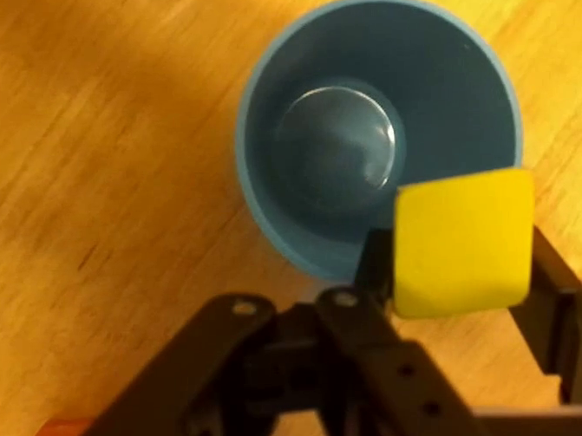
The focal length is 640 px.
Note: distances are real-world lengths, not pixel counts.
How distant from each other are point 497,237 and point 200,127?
0.144 metres

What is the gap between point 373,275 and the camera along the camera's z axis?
0.453 ft

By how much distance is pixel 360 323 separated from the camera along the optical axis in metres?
0.116

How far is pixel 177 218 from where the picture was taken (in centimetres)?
25.0

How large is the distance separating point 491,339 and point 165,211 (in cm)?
14.4

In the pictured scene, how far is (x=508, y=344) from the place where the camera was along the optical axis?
0.263 metres

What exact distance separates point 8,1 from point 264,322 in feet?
0.610

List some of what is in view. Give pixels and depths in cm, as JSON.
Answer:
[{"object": "cup", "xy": [457, 69], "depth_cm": 17.8}, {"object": "block", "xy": [465, 243], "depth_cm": 13.4}]

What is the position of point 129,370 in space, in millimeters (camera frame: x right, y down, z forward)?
(-62, 60, 254)

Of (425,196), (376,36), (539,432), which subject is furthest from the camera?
(376,36)

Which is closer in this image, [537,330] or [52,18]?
[537,330]

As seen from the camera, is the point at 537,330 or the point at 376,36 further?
the point at 376,36

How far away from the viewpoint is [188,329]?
0.114 m

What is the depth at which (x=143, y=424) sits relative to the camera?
92 millimetres

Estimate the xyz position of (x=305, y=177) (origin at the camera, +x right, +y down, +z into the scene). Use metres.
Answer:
(0.006, -0.015, 0.234)

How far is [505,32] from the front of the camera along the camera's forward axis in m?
0.248

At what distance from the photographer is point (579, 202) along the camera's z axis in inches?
9.96

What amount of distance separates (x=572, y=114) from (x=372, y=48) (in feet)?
0.353
